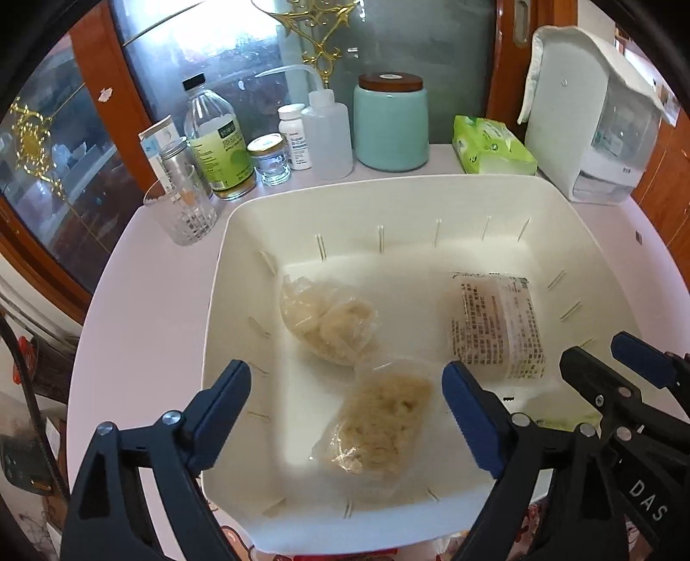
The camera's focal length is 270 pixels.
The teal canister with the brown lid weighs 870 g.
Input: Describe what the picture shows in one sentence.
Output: A gripper with dark fingers reaches over a large white plastic bin holding a few clear packages, on a pale table with bottles, jars and other household items along a window.
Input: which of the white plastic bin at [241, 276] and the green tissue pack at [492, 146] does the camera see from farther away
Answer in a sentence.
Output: Comparing how far the white plastic bin at [241, 276] and the green tissue pack at [492, 146] are from the camera, the farther is the green tissue pack.
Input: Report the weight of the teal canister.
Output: 870 g
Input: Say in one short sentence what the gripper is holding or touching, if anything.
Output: The gripper doesn't appear to be holding anything.
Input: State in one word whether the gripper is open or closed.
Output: Open
